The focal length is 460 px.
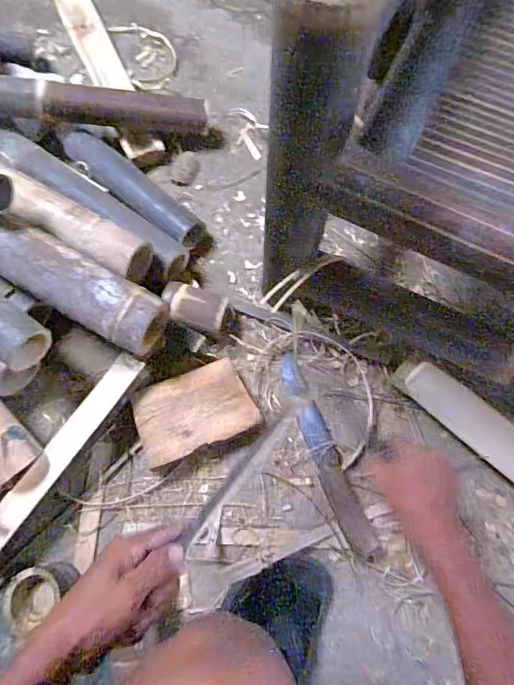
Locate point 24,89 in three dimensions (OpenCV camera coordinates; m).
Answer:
(-0.373, -0.406, 0.735)

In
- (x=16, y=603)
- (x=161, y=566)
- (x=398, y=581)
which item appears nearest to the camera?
(x=161, y=566)

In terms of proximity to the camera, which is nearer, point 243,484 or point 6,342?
point 6,342

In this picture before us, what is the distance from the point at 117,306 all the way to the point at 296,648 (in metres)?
0.491

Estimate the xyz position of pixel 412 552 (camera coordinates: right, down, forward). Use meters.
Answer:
(0.217, 0.292, 0.637)

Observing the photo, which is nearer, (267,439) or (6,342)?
(6,342)

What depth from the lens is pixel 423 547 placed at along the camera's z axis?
2.105ft

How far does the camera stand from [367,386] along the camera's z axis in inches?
26.81

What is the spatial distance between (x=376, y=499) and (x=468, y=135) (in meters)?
0.703

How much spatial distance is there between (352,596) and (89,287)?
542 mm

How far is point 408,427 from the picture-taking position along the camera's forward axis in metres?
0.688

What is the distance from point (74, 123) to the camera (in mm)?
771

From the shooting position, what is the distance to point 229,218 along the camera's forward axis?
0.796 metres

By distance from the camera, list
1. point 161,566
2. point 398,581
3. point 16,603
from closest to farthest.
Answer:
point 161,566 → point 16,603 → point 398,581

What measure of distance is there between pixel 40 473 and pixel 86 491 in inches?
2.60

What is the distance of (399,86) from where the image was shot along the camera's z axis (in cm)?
79.0

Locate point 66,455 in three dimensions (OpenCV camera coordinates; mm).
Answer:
(-265, 158, 637)

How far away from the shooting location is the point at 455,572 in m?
0.634

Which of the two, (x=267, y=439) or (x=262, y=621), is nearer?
(x=262, y=621)

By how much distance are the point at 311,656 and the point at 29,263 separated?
62.8 cm

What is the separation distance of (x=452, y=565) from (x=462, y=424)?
0.196m

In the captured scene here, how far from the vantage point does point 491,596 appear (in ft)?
2.044

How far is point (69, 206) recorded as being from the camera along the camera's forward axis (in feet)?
2.145
